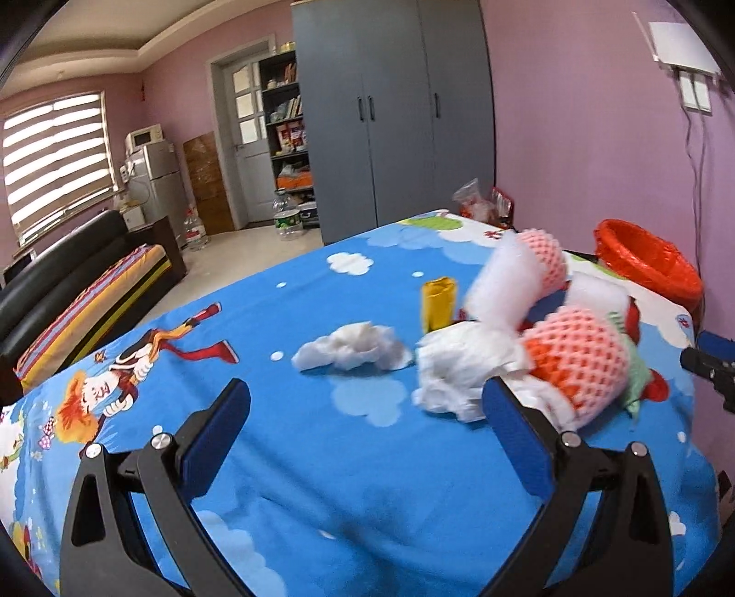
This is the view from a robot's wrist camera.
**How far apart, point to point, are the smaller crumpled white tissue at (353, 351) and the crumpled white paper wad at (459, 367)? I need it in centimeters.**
Straight line: 9.0 centimeters.

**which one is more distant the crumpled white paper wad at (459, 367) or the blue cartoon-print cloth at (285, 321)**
It would be the blue cartoon-print cloth.

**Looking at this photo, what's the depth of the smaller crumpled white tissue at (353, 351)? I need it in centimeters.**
It's about 22.9 centimeters away.

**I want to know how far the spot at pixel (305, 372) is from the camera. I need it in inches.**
It's 9.8 inches away.

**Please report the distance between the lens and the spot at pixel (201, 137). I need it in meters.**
Maybe 2.360 meters.

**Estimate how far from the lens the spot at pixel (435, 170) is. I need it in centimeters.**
About 163.5 centimeters from the camera.

